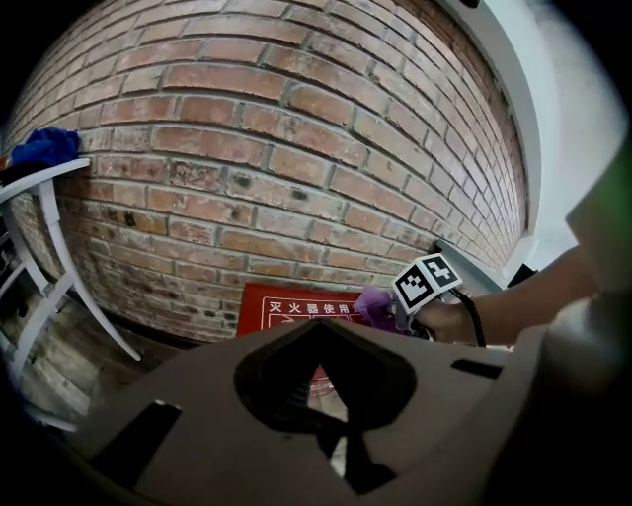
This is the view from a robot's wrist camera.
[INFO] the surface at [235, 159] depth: 211 mm.
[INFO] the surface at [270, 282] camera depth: 371 mm.
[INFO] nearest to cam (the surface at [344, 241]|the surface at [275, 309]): The surface at [275, 309].
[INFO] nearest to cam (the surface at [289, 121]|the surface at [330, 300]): The surface at [289, 121].
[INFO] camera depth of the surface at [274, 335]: 78 mm.
